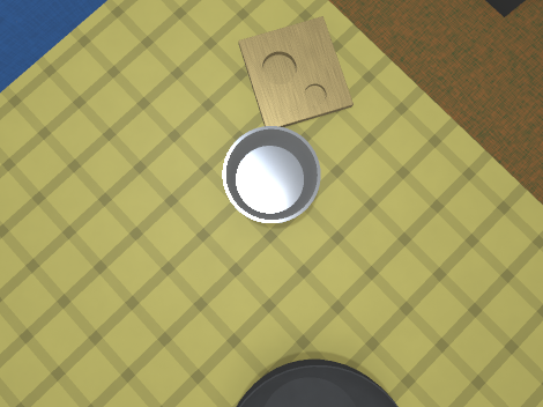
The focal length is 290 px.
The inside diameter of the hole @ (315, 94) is 27 millimetres.
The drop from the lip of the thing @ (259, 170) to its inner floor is 44 millimetres.
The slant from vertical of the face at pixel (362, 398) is 55°.
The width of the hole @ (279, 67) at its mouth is 42 millimetres.
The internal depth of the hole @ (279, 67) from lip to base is 7 millimetres.
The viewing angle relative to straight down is 3°.
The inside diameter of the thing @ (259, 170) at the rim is 96 millimetres.
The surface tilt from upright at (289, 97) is 90°.
